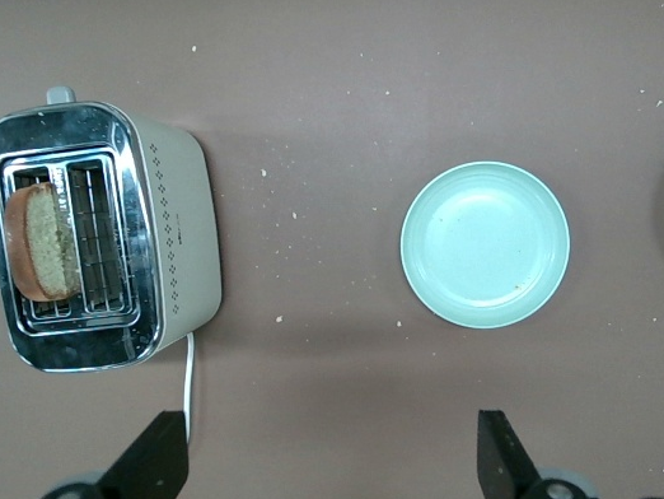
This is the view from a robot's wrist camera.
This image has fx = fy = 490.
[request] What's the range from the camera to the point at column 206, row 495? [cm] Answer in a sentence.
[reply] I'd say 67 cm.
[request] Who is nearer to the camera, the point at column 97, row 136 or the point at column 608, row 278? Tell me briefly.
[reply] Closer: the point at column 97, row 136
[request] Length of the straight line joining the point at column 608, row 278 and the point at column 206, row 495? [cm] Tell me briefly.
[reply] Just about 59 cm.
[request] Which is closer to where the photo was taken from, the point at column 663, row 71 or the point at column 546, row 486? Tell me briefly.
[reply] Closer: the point at column 546, row 486
